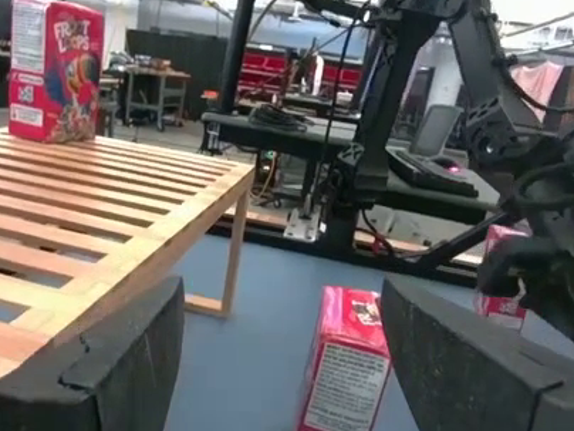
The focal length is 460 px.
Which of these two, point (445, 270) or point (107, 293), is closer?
point (107, 293)

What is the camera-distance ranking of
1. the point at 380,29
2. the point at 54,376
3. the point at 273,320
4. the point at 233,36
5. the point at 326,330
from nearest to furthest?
1. the point at 54,376
2. the point at 326,330
3. the point at 273,320
4. the point at 380,29
5. the point at 233,36

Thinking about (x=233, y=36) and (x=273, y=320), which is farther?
(x=233, y=36)

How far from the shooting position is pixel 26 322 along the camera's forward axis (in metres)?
0.133

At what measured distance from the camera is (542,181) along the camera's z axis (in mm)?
460

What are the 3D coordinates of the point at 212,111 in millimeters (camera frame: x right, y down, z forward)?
(-202, -278, 1222)

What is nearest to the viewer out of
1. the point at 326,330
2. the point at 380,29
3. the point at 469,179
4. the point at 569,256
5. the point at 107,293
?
the point at 107,293

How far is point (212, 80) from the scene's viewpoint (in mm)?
5404

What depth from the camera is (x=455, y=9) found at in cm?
55.3

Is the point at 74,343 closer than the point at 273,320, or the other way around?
the point at 74,343

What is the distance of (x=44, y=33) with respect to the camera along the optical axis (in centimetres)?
36.3

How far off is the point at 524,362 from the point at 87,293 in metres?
0.138

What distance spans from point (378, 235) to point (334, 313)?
477 mm

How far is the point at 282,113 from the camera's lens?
1.230 metres

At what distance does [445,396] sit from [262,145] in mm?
1099

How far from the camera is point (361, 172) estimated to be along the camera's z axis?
2.266 ft

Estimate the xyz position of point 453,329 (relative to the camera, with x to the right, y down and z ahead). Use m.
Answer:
(0.028, 0.019, 0.080)

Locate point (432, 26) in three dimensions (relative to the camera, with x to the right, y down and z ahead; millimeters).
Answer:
(191, -250, 629)

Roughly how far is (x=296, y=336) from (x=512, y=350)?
428 millimetres

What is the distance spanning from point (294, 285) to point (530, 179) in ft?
0.965

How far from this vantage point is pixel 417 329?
0.297 ft

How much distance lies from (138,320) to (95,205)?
19.3cm

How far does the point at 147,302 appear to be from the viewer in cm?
8.7
